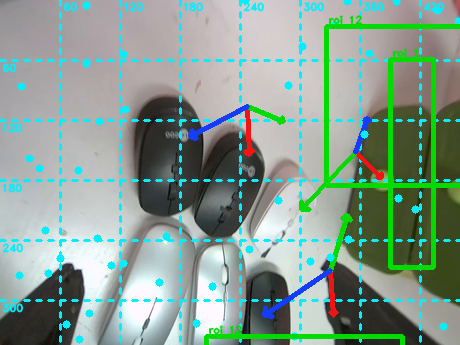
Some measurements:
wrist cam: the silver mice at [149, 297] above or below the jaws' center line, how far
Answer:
Down: 12.4 cm
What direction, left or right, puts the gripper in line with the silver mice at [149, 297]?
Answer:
Left
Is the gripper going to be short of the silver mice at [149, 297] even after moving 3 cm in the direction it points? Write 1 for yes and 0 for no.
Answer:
1
